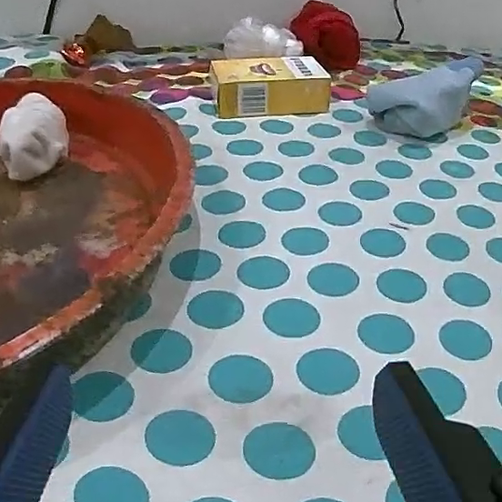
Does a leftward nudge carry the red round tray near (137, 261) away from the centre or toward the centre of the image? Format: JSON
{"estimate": "away from the centre"}

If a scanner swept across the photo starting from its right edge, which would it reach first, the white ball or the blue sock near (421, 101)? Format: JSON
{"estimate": "the blue sock"}

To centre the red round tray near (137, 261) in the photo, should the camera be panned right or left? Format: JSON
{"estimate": "left"}

